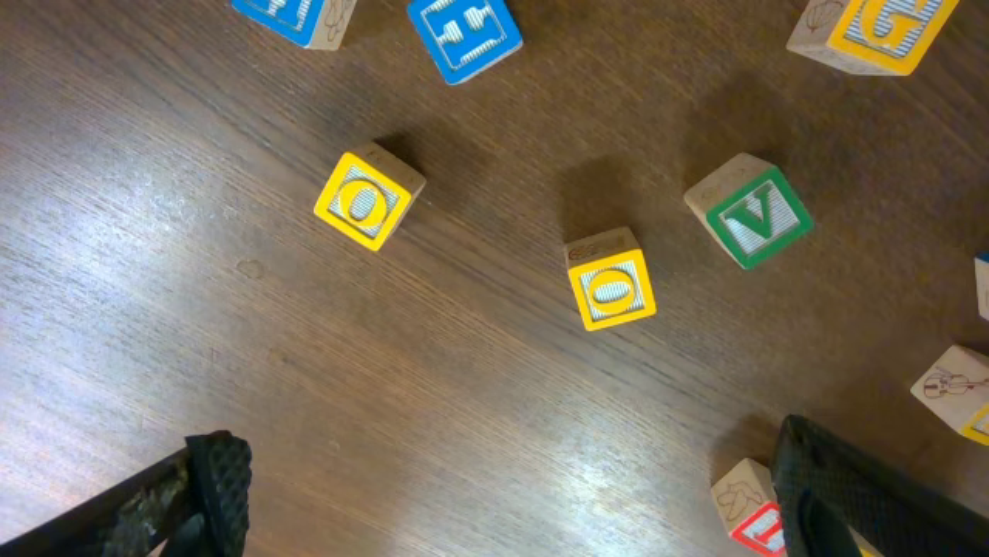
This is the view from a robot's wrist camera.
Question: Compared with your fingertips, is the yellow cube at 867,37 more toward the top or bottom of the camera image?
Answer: Top

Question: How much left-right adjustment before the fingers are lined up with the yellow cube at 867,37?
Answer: Right: 12.1 centimetres

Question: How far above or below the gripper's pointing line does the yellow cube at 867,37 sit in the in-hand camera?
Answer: Up: 7.2 centimetres

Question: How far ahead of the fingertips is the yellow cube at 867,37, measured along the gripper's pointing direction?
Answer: 10.8 centimetres

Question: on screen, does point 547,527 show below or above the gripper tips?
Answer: Below

